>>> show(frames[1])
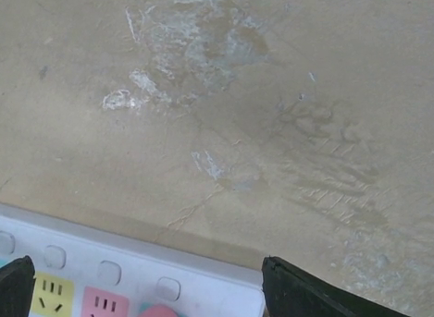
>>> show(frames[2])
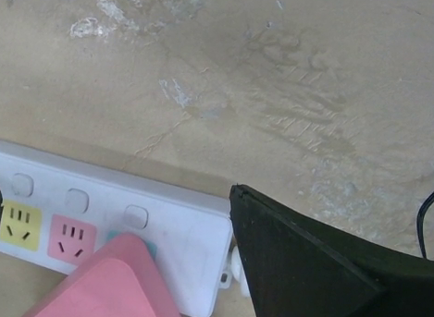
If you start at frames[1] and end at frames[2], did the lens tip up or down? Down
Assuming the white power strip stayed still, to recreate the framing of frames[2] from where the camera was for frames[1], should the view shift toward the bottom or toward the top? Toward the bottom
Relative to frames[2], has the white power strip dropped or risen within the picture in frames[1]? Dropped
